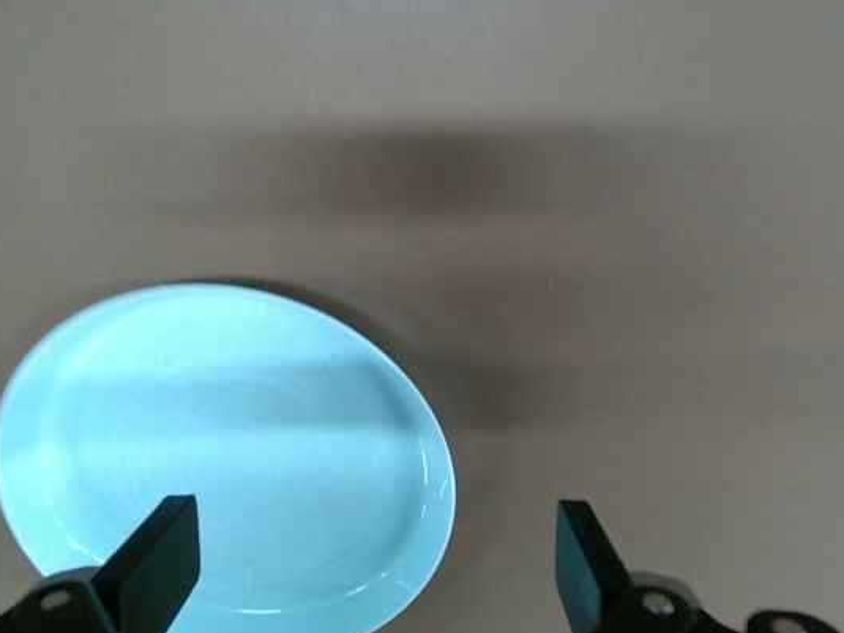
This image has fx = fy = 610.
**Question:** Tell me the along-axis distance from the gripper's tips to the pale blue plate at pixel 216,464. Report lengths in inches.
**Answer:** 3.9 in

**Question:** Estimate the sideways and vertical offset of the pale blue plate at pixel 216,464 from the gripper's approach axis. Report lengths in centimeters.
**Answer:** Left 7.8 cm, down 2.7 cm

